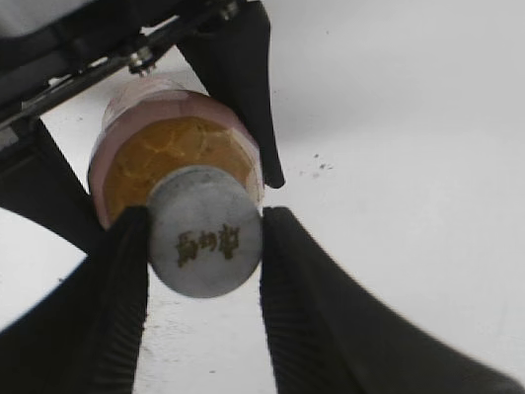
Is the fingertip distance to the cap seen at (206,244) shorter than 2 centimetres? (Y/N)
Y

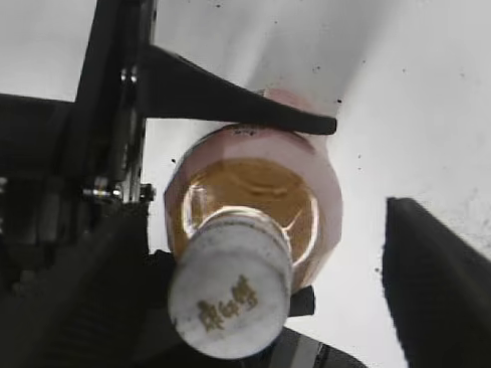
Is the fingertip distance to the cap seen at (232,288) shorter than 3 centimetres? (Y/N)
Y

